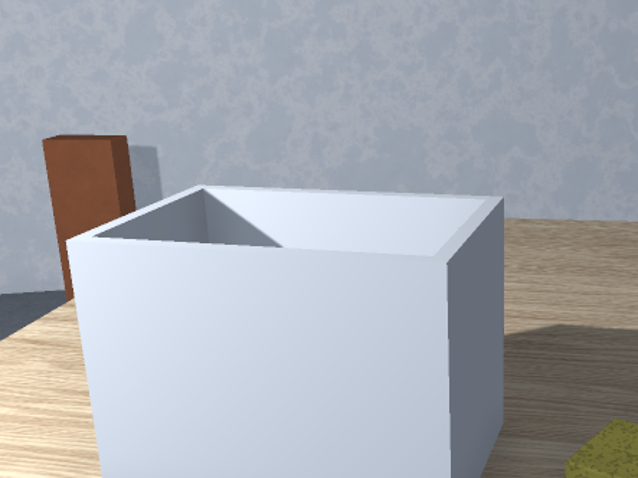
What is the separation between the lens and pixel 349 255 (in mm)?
634

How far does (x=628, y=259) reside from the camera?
1300mm

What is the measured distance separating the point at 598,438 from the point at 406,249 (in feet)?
0.77

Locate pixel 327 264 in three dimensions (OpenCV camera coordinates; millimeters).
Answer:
(6, 18, 638)

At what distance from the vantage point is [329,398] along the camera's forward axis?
66.8 centimetres

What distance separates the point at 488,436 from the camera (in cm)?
77.5

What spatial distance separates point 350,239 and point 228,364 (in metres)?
0.20

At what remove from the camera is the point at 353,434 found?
66.8cm

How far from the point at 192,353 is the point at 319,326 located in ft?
0.36

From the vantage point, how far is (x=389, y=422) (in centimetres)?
65.4

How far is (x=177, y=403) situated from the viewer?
0.72 meters

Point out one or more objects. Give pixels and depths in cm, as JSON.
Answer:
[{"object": "sponge", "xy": [621, 467], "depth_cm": 68.2}]

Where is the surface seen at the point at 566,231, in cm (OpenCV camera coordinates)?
(41.2, -1.4, 147.2)

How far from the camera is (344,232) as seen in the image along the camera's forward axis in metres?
0.83
